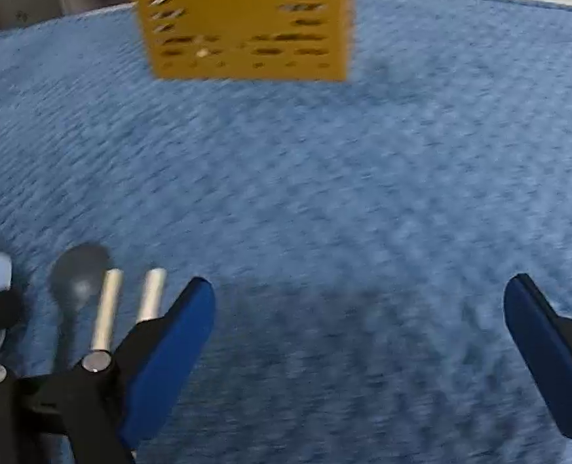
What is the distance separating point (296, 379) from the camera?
5.67 inches

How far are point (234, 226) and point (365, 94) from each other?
124 mm

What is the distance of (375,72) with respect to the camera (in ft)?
0.85

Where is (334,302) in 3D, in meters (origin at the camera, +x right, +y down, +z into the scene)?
(0.019, 0.029, 0.161)

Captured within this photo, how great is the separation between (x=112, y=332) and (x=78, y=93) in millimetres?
227

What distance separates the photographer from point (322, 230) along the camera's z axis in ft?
0.60

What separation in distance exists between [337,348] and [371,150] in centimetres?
11.2

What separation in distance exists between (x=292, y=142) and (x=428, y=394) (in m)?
0.15

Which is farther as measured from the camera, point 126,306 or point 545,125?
point 545,125

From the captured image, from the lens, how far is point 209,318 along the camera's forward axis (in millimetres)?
121

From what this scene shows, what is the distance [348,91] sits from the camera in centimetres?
24.7

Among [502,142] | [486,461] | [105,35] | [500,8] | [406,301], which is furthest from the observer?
[105,35]

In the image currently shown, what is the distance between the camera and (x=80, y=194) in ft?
0.72

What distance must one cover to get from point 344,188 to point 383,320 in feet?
0.24

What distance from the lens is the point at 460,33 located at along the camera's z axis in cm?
28.6

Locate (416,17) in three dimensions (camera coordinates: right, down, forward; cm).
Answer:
(11.3, -19.1, 31.0)

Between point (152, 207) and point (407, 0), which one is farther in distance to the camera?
point (407, 0)

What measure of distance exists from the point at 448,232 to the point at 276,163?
0.10 m

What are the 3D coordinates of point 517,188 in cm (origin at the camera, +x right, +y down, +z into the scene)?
(11.7, -2.0, 18.1)

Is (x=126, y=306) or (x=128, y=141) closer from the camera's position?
(x=126, y=306)

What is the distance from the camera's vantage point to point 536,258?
0.15 metres

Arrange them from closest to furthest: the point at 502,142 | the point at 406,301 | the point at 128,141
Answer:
the point at 406,301 → the point at 502,142 → the point at 128,141

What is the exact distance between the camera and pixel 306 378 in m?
0.14
